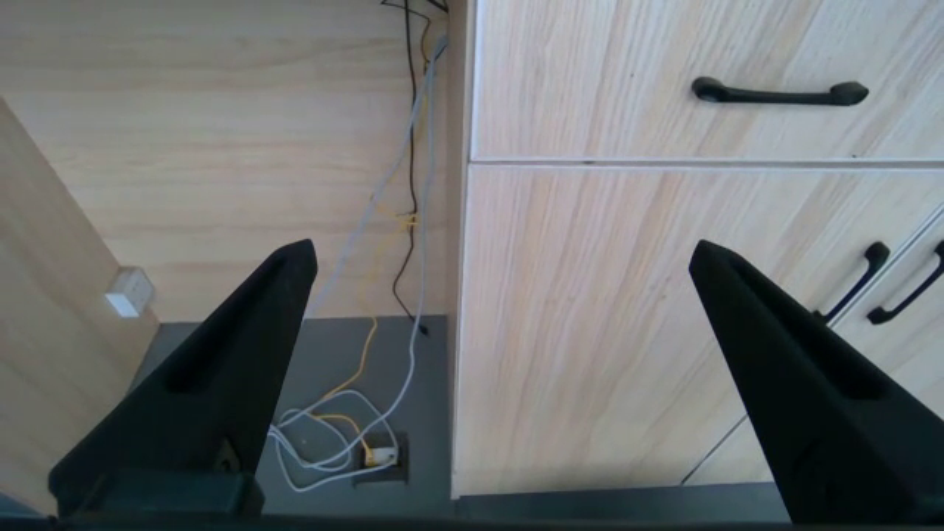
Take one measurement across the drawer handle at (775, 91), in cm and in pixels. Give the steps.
Physical size ≈ 11.1 cm
Edges: (692, 89), (866, 94)
Size in pixels = √((866 - 692)² + (94 - 89)²) = 174 px
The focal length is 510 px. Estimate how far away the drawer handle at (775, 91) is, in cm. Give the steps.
Distance = focal length · physical size / size in pixels = 510 · 11.1 / 174 = 32.5 cm
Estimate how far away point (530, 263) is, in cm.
45.5
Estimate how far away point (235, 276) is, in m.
1.18
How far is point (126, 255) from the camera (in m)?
1.12
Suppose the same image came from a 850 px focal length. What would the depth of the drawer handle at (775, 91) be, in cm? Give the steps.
Distance = focal length · physical size / size in pixels = 850 · 11.1 / 174 = 54.2 cm
